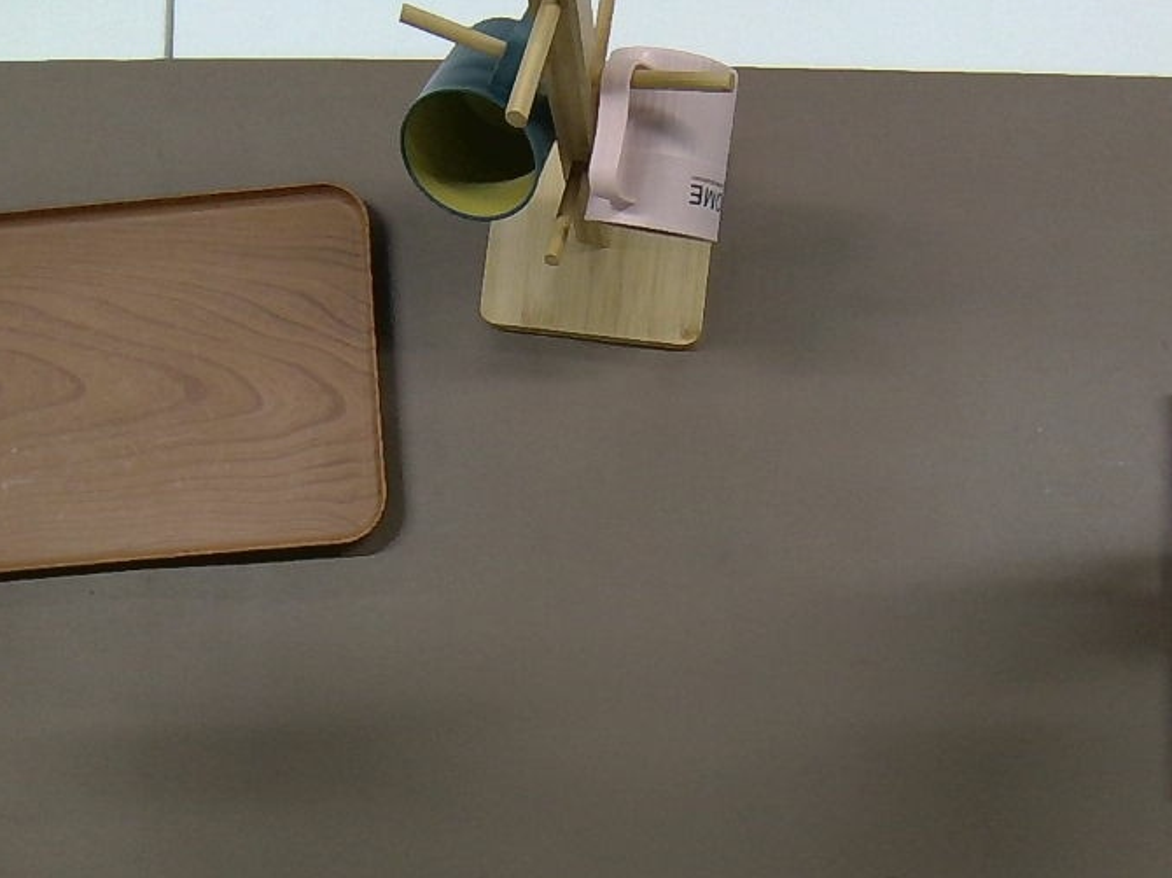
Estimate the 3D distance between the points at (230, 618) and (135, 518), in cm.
9.7
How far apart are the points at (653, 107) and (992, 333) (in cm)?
32.6
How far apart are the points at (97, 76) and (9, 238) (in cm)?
13.8
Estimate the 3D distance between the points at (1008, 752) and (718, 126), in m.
0.462
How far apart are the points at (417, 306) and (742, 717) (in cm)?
38.4
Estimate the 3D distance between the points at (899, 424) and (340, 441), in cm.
40.4
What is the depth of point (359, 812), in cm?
84.2
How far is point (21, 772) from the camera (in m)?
0.841
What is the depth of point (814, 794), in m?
0.842
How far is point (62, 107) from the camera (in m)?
0.884
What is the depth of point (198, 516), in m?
0.846
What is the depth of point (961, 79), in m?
0.884
